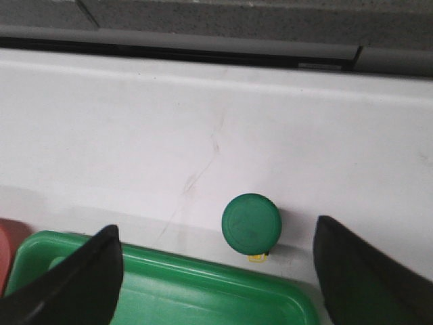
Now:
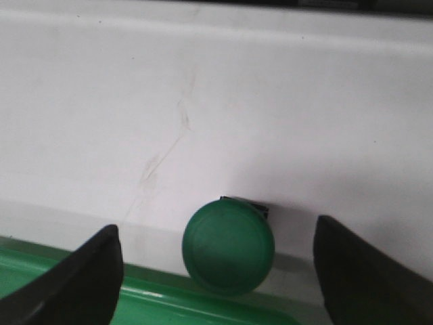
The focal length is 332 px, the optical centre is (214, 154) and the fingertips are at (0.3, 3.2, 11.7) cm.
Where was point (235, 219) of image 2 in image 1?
[256, 204]
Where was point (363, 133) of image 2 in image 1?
[347, 157]
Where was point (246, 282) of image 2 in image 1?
[263, 245]
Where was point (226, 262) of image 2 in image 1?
[251, 232]
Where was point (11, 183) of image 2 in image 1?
[86, 194]
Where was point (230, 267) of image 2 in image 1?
[253, 235]
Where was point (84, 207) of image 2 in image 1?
[140, 211]
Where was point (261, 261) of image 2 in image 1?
[273, 232]
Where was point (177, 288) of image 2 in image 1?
[209, 265]
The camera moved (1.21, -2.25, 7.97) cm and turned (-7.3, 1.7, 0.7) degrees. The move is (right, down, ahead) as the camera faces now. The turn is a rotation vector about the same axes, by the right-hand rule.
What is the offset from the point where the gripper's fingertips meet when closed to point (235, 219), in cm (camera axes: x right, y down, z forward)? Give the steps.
In image 1: (256, 204)
Lens distortion: small
Without the rotation = (256, 204) rotated by (7.3, -1.7, -0.7) degrees = (246, 161)
Shift in y = 161 - 219 = -58 px
Pixels from centre = 161 - 154 = 7 px
Depth = (focal length * move down - pixels from centre * move ahead) / shift = (332 * (-2.25) - 7 * 7.97) / (-58) = (-747 - 55.79) / (-58) = -802.79 / (-58) = 13.8 cm
Right of the camera = (x - centre x) * depth / focal length = (235 - 214) * 13.8 / 332 = 0.9 cm
Down from the camera = (y - centre y) * depth / focal length = (219 - 154) * 13.8 / 332 = 2.7 cm
From the fingertips = (right, down, depth) - fingertips = (0.9, 2.7, 13.8) - (0.3, 3.2, 11.7) = (0.6, -0.5, 2.1) cm
Would the fingertips close on that exact spot? no
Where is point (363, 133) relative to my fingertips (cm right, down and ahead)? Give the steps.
In image 1: (347, 157)
Lens distortion: small
Without the rotation = (347, 157) rotated by (7.3, -1.7, -0.7) degrees = (336, 113)
Shift in x = 336 - 363 = -27 px
Pixels from centre = 336 - 214 = 122 px
Depth = (focal length * move right - pixels from centre * move ahead) / shift = (332 * 1.21 - 122 * 7.97) / (-27) = (401.72 - 972.34) / (-27) = -570.62 / (-27) = 21.1 cm
Right of the camera = (x - centre x) * depth / focal length = (363 - 214) * 21.1 / 332 = 9.5 cm
Down from the camera = (y - centre y) * depth / focal length = (133 - 154) * 21.1 / 332 = -1.3 cm
From the fingertips = (right, down, depth) - fingertips = (9.5, -1.3, 21.1) - (0.3, 3.2, 11.7) = (9.2, -4.5, 9.4) cm
Would the fingertips close on that exact spot? no
